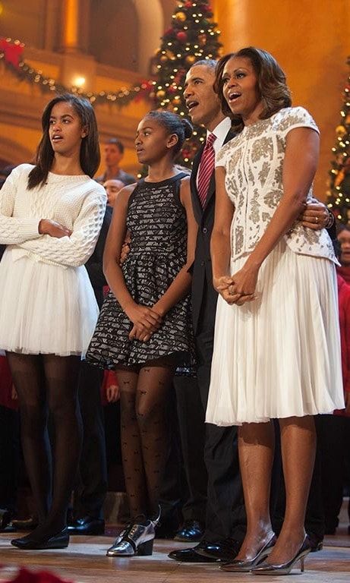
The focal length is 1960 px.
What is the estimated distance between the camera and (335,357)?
19.7 ft

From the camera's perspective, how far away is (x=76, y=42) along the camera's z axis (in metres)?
18.2

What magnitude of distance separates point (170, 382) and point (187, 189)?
2.82 ft

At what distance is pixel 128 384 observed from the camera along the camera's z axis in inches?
273

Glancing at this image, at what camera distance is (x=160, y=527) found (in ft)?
28.3

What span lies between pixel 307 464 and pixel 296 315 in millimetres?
449

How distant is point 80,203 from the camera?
753cm

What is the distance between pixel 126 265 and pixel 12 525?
1.94 m

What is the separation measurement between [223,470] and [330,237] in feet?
3.06

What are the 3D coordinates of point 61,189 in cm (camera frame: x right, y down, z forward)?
(-43, -39, 753)

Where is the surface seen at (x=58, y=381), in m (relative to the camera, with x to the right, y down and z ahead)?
(-0.42, 0.33, 7.12)

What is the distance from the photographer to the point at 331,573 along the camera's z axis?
583 cm

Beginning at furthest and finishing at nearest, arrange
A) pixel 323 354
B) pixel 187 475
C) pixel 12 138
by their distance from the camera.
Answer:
pixel 12 138
pixel 187 475
pixel 323 354

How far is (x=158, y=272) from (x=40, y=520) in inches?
39.3

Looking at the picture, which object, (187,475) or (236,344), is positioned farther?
(187,475)

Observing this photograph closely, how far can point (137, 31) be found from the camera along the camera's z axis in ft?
61.0

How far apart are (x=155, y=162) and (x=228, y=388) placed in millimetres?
1677

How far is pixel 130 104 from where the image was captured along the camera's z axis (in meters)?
18.5

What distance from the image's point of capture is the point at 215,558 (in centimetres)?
652

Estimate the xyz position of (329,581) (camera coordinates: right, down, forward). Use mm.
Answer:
(425, 798, 5410)

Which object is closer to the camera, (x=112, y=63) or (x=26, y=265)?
(x=26, y=265)

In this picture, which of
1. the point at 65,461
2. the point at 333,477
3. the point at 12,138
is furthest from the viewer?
the point at 12,138

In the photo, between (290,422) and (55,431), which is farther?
(55,431)
